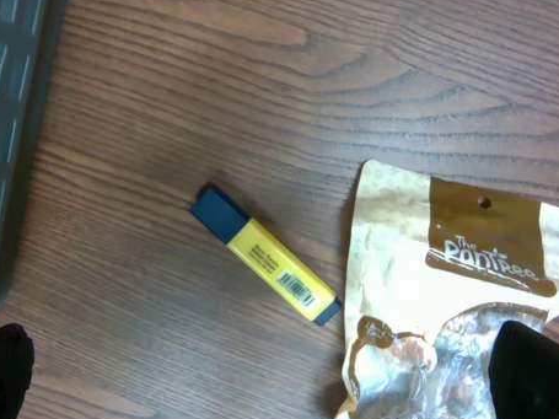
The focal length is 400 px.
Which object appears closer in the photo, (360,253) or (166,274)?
(360,253)

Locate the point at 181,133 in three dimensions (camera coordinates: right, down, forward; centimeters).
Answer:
(-6.5, -5.0, 25.9)

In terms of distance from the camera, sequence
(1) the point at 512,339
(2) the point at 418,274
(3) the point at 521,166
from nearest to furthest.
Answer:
(1) the point at 512,339
(2) the point at 418,274
(3) the point at 521,166

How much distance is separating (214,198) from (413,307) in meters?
0.14

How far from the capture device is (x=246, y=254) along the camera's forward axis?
25.4 centimetres

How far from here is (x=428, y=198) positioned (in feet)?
0.83

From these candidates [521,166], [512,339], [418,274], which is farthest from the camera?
[521,166]

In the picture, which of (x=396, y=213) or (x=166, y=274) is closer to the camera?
(x=396, y=213)

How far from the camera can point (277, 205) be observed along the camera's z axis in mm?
266

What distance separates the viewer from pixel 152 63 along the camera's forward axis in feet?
0.83

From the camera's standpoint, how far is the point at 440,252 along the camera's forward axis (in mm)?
236

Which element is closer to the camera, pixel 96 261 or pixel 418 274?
pixel 418 274

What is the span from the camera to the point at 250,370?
11.13 inches

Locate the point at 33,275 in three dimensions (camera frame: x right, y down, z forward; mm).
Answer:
(-178, 48, 272)

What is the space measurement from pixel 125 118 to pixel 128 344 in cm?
16.0

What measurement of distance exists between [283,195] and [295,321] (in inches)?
3.43

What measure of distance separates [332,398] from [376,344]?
6.1cm

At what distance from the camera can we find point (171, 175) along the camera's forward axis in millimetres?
263

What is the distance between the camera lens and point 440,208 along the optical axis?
0.25 meters

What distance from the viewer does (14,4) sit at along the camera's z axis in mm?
181

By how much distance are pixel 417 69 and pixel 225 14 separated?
0.12 meters

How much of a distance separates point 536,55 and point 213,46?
0.20 m

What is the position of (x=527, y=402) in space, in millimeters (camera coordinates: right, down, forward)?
(51, 40, 87)
